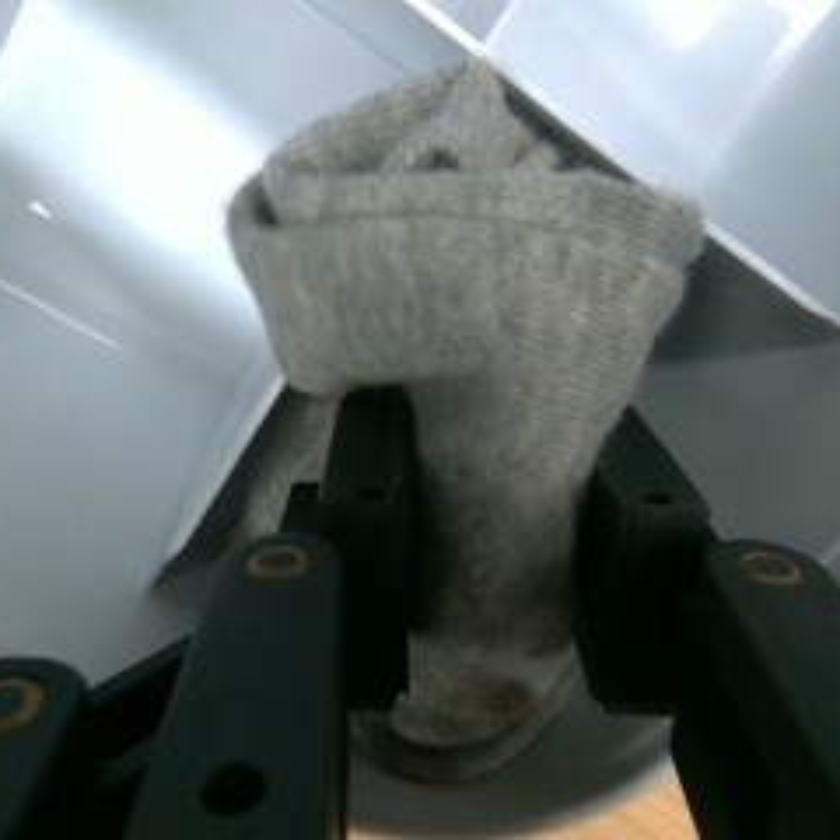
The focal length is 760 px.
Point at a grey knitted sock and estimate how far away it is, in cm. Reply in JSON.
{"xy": [463, 271], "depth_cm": 7.8}
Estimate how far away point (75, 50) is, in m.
0.122
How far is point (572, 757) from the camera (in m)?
0.087
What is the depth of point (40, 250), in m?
0.133
